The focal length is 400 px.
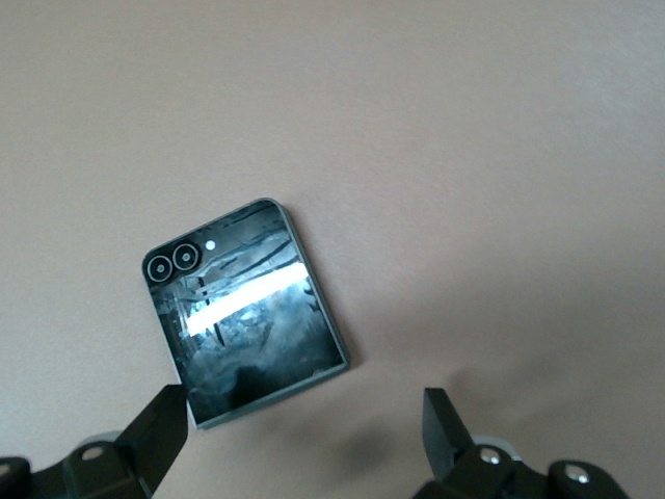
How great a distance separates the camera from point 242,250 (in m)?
0.18

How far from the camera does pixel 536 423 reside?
0.17 m

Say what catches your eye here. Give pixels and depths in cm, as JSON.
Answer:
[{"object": "small black folded phone", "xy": [244, 311], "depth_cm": 17.5}]

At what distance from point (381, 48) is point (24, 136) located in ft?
0.66

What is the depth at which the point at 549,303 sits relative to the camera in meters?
0.17

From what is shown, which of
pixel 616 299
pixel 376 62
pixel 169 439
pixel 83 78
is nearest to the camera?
pixel 169 439

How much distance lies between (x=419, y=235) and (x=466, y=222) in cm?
2.2

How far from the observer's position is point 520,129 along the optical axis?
0.602ft

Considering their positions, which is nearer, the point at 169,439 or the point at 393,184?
the point at 169,439

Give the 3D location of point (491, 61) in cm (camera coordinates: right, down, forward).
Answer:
(7.4, -9.0, 18.9)

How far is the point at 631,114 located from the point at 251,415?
0.22 meters

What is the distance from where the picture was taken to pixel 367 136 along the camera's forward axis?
194 mm

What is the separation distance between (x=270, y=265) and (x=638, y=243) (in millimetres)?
159

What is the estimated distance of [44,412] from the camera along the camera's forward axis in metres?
0.20

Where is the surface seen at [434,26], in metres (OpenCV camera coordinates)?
(0.049, -0.109, 0.195)

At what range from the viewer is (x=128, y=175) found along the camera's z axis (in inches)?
8.26

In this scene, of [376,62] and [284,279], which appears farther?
[376,62]

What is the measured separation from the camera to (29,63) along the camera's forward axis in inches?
8.90
